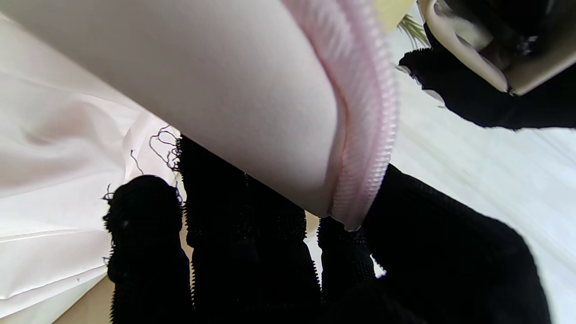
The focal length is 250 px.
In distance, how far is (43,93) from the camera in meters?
0.14

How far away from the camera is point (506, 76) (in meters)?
0.10

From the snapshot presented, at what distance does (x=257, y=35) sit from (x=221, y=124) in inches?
1.00

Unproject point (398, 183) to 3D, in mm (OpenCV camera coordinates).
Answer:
(34, 6, 73)

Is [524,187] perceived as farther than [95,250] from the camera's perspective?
Yes

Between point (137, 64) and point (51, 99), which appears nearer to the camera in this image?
point (137, 64)

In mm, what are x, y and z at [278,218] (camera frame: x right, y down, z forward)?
(-2, 21, 91)

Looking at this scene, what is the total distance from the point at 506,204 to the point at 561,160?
1.155 feet

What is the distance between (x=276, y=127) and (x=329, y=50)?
0.94 inches

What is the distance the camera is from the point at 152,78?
0.204 ft

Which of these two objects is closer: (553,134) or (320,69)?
(320,69)

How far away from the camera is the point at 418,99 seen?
2.377 feet

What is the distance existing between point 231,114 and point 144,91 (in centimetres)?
2.3

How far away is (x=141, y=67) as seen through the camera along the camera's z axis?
2.39 inches

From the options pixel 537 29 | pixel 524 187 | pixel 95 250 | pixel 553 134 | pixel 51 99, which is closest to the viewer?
pixel 537 29

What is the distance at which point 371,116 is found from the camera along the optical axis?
0.07 meters

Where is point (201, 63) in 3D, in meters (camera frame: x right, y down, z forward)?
(-0.020, -0.024, 0.060)

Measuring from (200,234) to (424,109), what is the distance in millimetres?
782

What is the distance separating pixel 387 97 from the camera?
0.213 ft

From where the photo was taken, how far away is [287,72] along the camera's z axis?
62 mm

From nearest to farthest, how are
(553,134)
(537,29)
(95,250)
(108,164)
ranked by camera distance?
(537,29) < (108,164) < (95,250) < (553,134)

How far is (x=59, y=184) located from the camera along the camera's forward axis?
0.16 m

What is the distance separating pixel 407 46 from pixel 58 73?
3.189ft
